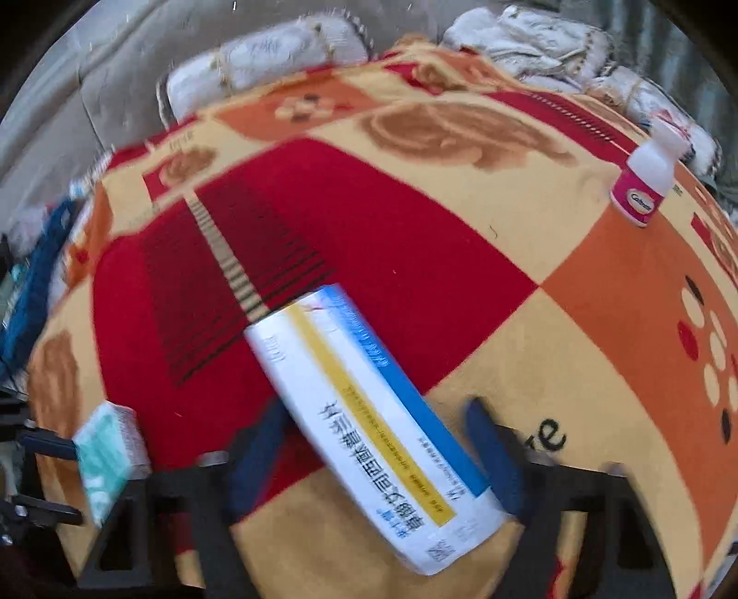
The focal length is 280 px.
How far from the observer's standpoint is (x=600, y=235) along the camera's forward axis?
0.483 feet

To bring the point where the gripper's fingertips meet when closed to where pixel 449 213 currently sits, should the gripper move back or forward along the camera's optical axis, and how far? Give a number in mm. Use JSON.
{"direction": "forward", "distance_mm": 29}

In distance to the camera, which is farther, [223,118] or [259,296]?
[223,118]

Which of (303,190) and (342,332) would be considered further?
(303,190)

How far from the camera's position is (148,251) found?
16.9 cm

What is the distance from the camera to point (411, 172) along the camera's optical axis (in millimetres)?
179

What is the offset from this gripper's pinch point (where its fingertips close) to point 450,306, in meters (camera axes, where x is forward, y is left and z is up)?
(0.003, -0.036, 0.046)

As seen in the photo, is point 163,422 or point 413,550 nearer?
point 413,550

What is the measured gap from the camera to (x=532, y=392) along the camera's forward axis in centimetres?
11.1

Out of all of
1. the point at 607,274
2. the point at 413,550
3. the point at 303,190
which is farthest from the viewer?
the point at 303,190

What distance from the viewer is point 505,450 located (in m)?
0.078

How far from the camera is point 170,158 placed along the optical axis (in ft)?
1.105

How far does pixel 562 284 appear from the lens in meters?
0.133

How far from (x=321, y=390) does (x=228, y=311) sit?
0.254 ft

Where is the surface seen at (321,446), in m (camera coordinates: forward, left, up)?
(0.090, 0.017, -0.040)

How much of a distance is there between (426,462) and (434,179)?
0.568 ft

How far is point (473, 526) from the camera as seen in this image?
76 mm

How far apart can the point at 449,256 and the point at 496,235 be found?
0.119 ft

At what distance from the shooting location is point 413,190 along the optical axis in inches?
6.69

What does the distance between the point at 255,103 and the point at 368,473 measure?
0.619 meters

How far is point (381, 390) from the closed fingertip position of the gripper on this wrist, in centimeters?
3.4

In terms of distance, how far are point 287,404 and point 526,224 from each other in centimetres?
16.9

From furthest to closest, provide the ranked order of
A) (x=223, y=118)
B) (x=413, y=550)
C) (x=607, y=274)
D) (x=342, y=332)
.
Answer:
(x=223, y=118), (x=607, y=274), (x=342, y=332), (x=413, y=550)

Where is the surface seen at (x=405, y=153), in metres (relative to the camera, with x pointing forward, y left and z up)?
(0.191, -0.027, 0.136)

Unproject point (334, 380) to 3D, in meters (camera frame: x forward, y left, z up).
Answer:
(0.100, 0.013, -0.019)

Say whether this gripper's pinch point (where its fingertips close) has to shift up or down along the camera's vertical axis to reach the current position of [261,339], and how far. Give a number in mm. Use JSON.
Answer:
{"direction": "up", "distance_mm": 32}

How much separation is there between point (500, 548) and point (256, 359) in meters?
0.139
